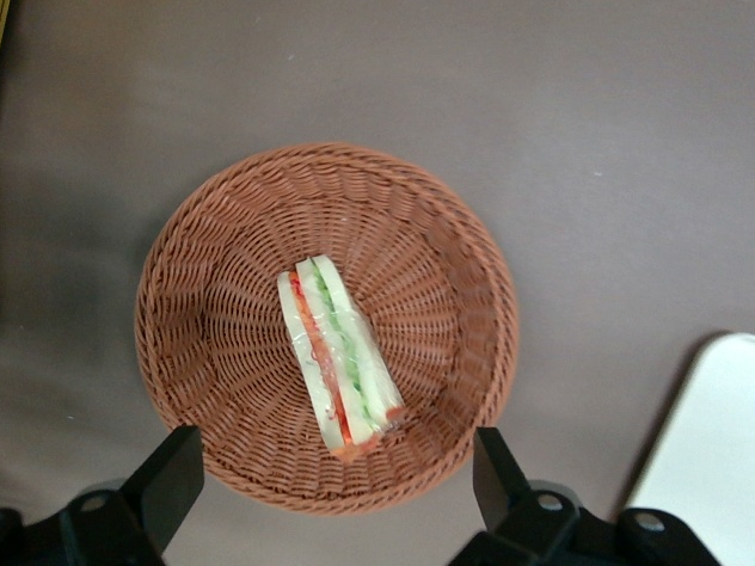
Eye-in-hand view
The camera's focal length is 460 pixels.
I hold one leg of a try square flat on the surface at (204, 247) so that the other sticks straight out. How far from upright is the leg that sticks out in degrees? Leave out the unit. 62
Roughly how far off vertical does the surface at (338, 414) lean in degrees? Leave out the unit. 50
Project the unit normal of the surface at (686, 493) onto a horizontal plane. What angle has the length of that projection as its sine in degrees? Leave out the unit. 0
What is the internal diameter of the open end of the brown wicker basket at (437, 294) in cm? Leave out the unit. 27
